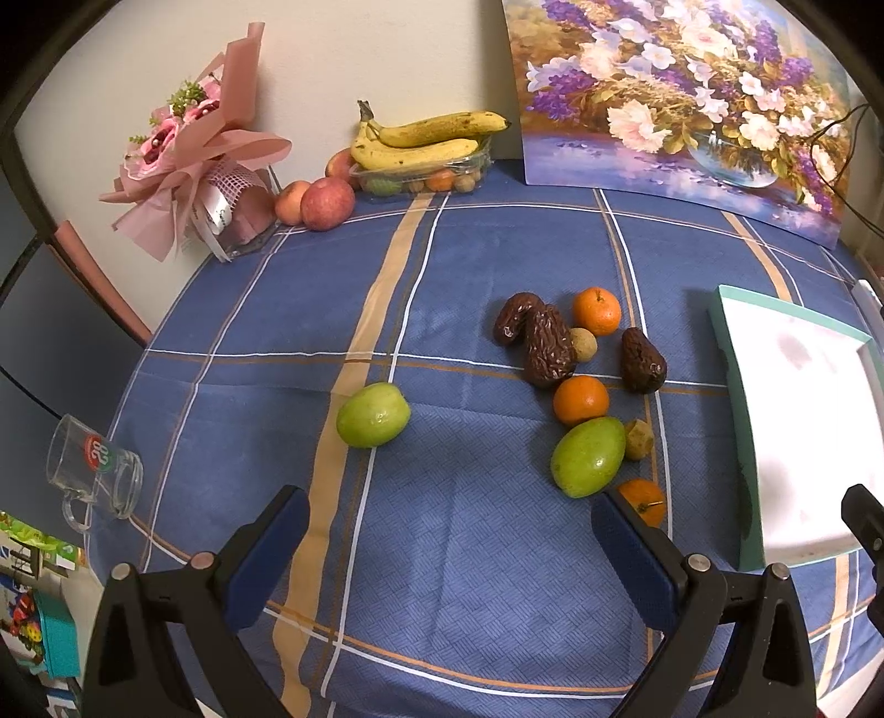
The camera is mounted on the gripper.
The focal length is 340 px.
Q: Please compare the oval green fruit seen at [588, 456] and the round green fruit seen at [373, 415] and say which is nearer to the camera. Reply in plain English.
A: In this photo, of the oval green fruit seen at [588, 456] and the round green fruit seen at [373, 415], the one closer to the camera is the oval green fruit.
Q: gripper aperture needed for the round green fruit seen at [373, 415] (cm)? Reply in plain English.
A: In reality, the round green fruit seen at [373, 415] is 5 centimetres wide.
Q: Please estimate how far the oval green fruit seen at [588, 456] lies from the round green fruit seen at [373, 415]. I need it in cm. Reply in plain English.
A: The distance of the oval green fruit seen at [588, 456] from the round green fruit seen at [373, 415] is about 13 centimetres.
